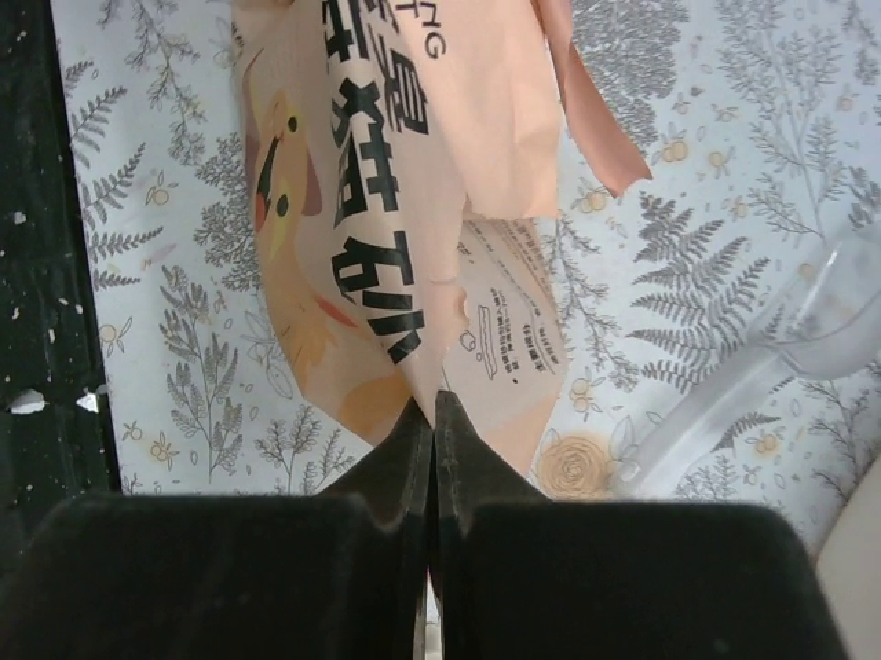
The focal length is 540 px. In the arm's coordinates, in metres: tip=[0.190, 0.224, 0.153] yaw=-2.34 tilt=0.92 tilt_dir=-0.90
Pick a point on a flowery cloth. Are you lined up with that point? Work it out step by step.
Flowery cloth: at (748, 102)
Going straight down, the gripper lands at: (396, 381)
Offset right in the image ≈ 0.208 m
Offset up in the image ≈ 0.164 m
Image right, in the arm's axes = (cos(yaw), sin(yaw)) = (cos(-2.34), sin(-2.34)) = (-0.696, -0.718)
Image up, in the arm's axes = (-sin(yaw), cos(yaw)) = (0.718, -0.696)
Move = offset right × image right + offset up × image up = 0.208 × (-0.696, -0.718) + 0.164 × (0.718, -0.696) = (-0.027, -0.263) m
Target = tip + move = (0.190, 0.224) + (-0.027, -0.263) = (0.163, -0.039) m
Distance to move = √((-0.027)² + (-0.263)²) = 0.264 m
Lined up (within 0.02 m)? 0.264 ≥ 0.02, so no
